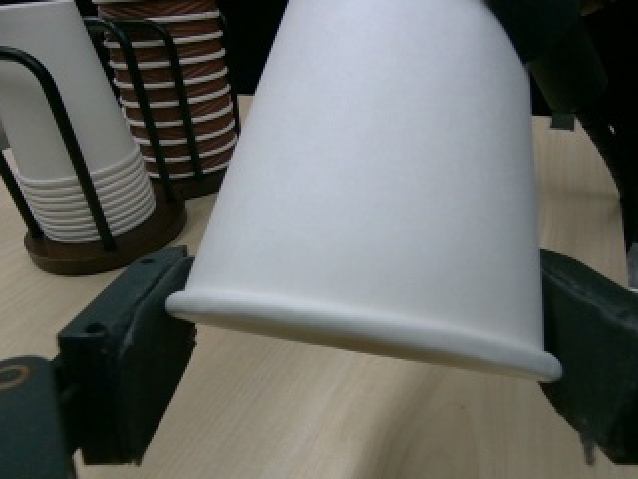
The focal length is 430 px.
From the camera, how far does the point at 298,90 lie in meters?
0.07

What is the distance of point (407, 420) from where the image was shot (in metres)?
0.17

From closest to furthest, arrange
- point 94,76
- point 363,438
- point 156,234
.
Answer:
point 363,438 < point 94,76 < point 156,234

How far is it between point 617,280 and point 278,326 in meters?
0.24

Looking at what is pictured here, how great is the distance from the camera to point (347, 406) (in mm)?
178

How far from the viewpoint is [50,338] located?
0.727 ft

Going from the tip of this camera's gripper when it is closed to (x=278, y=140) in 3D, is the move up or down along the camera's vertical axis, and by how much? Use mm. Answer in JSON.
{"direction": "up", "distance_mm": 23}

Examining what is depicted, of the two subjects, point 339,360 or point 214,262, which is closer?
point 214,262

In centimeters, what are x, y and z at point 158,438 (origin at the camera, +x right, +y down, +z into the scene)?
(-6.4, 7.9, 17.0)

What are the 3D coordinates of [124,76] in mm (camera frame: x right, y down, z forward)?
(-141, -118, 311)

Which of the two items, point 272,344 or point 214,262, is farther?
point 272,344

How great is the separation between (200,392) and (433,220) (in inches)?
6.32

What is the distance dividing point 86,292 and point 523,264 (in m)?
0.25

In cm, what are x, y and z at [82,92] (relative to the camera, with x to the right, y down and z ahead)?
(-13.5, -8.3, 24.4)

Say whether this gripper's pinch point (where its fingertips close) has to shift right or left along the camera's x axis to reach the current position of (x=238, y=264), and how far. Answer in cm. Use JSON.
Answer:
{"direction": "left", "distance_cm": 2.0}

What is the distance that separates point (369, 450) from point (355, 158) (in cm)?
13.5

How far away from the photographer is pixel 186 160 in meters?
0.34

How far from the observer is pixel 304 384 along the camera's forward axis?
18.8 centimetres

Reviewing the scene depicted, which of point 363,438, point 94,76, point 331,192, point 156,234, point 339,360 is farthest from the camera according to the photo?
point 156,234

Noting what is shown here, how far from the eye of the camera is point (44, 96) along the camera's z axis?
230 mm

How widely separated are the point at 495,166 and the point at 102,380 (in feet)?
0.22

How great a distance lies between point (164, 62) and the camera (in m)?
0.30

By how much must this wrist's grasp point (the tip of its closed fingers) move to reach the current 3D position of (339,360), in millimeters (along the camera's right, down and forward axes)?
(1, 48, 84)

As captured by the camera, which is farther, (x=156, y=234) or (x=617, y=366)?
(x=156, y=234)

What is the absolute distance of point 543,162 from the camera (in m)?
0.35

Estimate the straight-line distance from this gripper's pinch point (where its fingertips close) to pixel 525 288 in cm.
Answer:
5.3

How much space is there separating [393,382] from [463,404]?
0.03m
